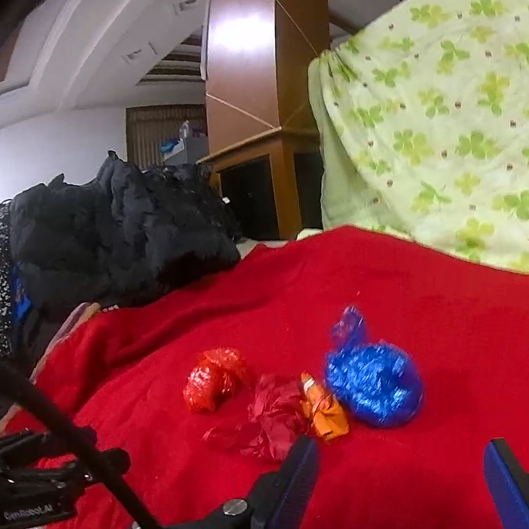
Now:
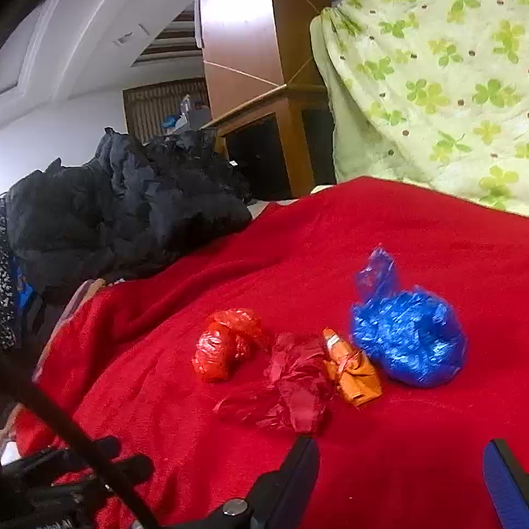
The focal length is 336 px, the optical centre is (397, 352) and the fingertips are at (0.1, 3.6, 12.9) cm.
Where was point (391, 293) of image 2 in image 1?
[359, 345]
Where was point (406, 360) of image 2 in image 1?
[369, 403]
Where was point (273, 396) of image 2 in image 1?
[255, 428]
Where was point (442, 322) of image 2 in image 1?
[399, 373]
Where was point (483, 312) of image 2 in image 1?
[441, 363]
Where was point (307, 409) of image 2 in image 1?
[285, 441]
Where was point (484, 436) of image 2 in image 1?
[439, 470]
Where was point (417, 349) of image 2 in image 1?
[379, 394]
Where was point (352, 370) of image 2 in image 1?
[324, 410]
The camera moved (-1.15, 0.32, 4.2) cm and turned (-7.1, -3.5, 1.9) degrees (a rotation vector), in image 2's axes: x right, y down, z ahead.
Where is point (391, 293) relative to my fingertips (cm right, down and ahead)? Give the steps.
Same point in image 1: (359, 345)
Lens distortion: too large to triangulate
Depth by eye ≈ 25.8 cm
Right of the camera = (x − centre x) × depth / focal length = (391 − 397) × 25.8 / 336 = -0.5 cm
Down from the camera = (y − centre y) × depth / focal length = (293 − 352) × 25.8 / 336 = -4.5 cm
From the fingertips = (right, down, depth) − fingertips = (-0.5, -4.5, 25.8) − (0.1, 3.6, 12.9) = (-0.6, -8.1, 12.9) cm
Would the fingertips close on that exact spot? no
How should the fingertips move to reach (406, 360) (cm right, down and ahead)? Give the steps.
Same point in image 1: (369, 403)
Lens distortion: small
With the camera's turn undone = (369, 403) rotated by (7.1, 3.5, -1.9) degrees = (391, 361)
Parallax in x = 391 − 406 = -15 px
Pixels from centre = 391 − 397 = -6 px
Depth = (focal length × move right − pixels from centre × move ahead) / parallax = (336 × (-1.15) − (-6) × 4.2) / (-15) = (-386.4 − (-25.2)) / (-15) = -361.2 / (-15) = 24.1 cm
Right of the camera = (x − centre x) × depth / focal length = (406 − 397) × 24.1 / 336 = 0.6 cm
Down from the camera = (y − centre y) × depth / focal length = (360 − 352) × 24.1 / 336 = 0.6 cm
From the fingertips = (right, down, depth) − fingertips = (0.6, 0.6, 24.1) − (0.1, 3.6, 12.9) = (0.5, -3.0, 11.2) cm
Would the fingertips close on that exact spot? no
